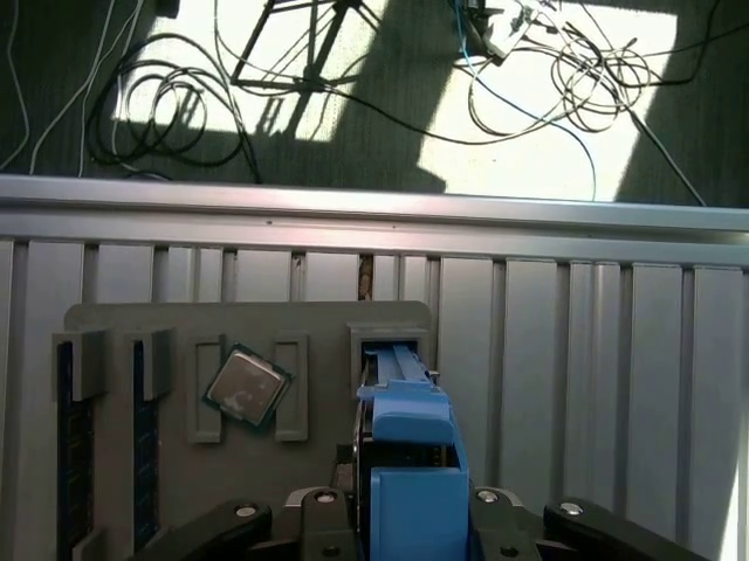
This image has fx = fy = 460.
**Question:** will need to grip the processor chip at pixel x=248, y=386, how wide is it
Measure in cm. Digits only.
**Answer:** 3.5

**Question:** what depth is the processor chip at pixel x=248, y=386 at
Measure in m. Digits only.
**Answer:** 0.249

